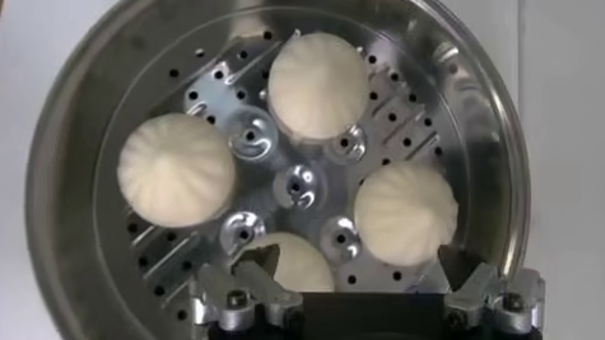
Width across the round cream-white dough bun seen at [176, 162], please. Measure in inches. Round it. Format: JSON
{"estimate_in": 3}
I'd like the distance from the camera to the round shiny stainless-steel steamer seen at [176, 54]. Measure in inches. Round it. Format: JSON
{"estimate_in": 12}
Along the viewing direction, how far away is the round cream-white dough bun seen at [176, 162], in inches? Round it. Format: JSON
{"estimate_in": 10}
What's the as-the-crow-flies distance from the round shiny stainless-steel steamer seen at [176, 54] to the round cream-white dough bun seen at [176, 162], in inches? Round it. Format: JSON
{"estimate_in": 4}
